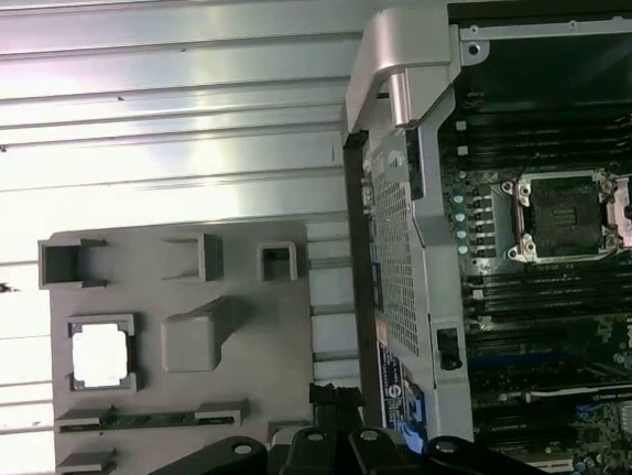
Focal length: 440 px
estimated depth of the surface at (436, 93):
0.215 meters
direct distance the surface at (156, 294)–the surface at (560, 100):
0.370 meters
viewer distance to the surface at (500, 12):
0.215 meters
the surface at (156, 294) camera distance:
0.362 meters
the surface at (376, 209) depth estimate:
0.324 meters
the surface at (126, 376) camera range:
0.346 meters
3D dist the surface at (228, 30) to the surface at (436, 93):
0.242 meters
the surface at (228, 30) depth from viewpoint:
0.381 meters
